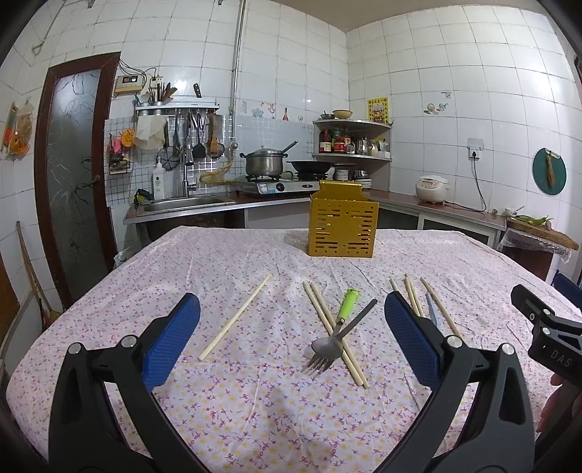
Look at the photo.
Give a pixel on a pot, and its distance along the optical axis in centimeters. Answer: (x=263, y=166), 135 centimetres
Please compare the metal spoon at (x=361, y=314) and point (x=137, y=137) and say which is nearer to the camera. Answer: The metal spoon at (x=361, y=314).
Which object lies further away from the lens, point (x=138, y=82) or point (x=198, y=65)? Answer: Point (x=198, y=65).
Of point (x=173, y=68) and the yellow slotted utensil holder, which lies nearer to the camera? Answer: The yellow slotted utensil holder.
